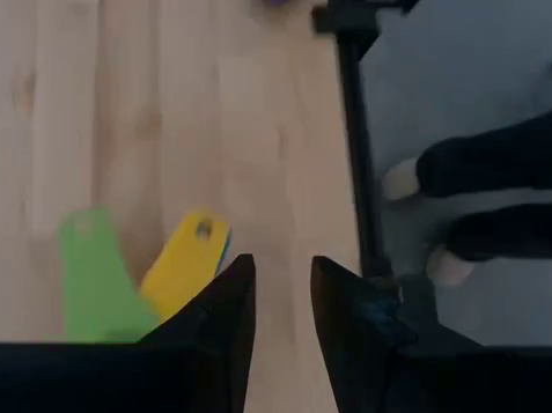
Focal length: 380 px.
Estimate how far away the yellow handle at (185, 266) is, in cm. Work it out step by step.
True size ≈ 6.8 cm
Edges: (155, 313), (219, 215)
Size in pixels = √((219 - 155)² + (313 - 215)²) = 117 px
Distance from the camera = focal length × true size / size in pixels = 380 × 6.8 / 117 = 22.1 cm
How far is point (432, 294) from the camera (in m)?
0.240
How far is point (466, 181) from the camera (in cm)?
94.3
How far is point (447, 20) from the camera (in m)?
1.341
